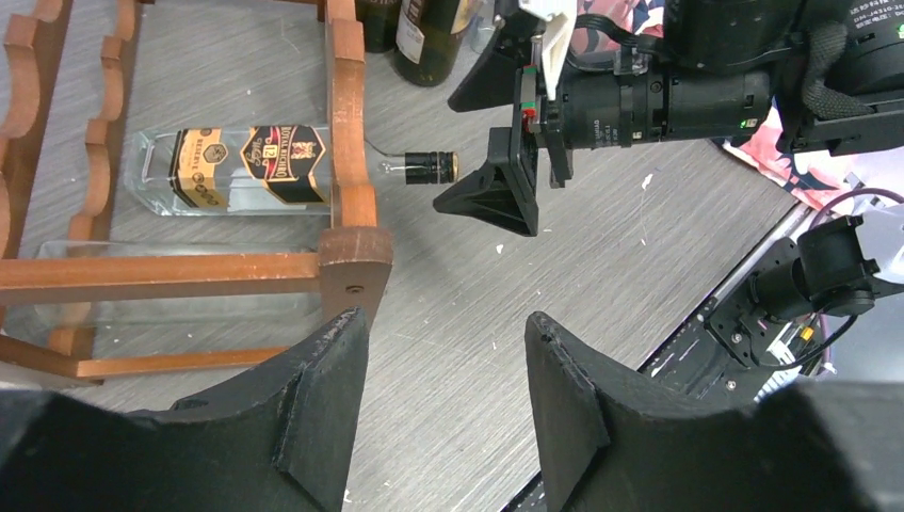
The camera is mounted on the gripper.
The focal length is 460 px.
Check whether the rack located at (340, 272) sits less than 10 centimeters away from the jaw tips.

yep

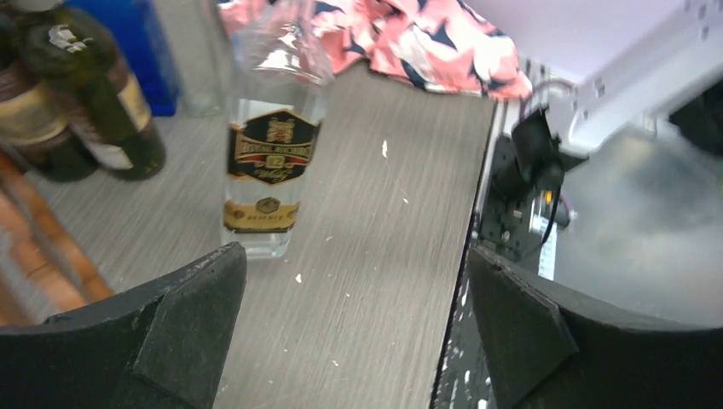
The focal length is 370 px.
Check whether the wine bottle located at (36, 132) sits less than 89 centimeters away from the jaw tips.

yep

